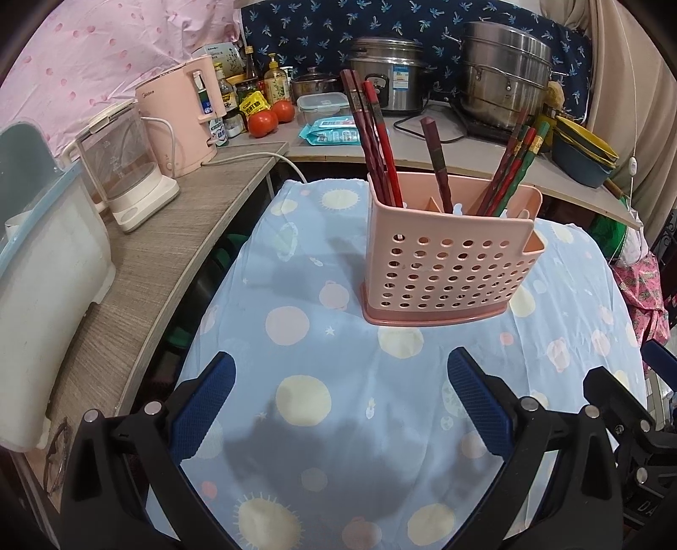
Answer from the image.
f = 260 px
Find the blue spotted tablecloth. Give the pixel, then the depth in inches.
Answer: [338, 405], 9 inches
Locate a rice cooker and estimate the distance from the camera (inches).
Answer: [389, 81], 23 inches
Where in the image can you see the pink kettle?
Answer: [177, 119]
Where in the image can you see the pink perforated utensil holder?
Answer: [448, 258]
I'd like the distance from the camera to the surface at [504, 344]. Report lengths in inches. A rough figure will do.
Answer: 10 inches
